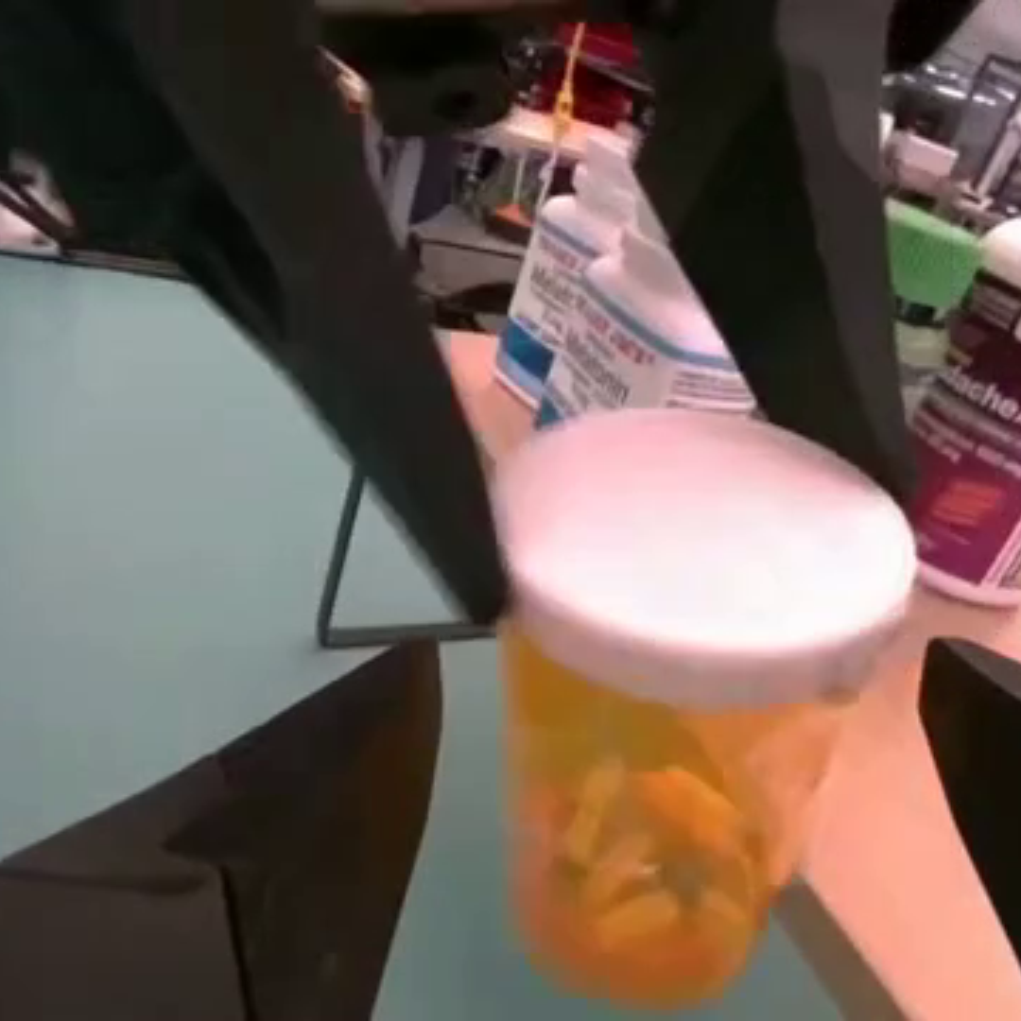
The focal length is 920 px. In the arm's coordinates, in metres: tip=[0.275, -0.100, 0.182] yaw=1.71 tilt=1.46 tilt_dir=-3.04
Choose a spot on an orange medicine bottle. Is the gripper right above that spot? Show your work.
Orange medicine bottle: at (670, 767)
Where the gripper would land: (679, 671)
Offset right in the image ≈ -0.002 m
Offset up in the image ≈ -0.015 m
Image right, in the arm's axes = (cos(yaw), sin(yaw)) = (cos(1.71), sin(1.71)) = (-0.139, 0.990)
Image up, in the arm's axes = (-sin(yaw), cos(yaw)) = (-0.990, -0.139)
Move = offset right × image right + offset up × image up = -0.002 × (-0.139, 0.990) + (-0.015) × (-0.990, -0.139) = (0.015, 0.000) m
Target = tip + move = (0.275, -0.100) + (0.015, 0.000) = (0.290, -0.100) m
Length of the move = √(0.015² + 0.000²) = 0.015 m
Lined up (within 0.02 m)? 0.015 < 0.02, so yes
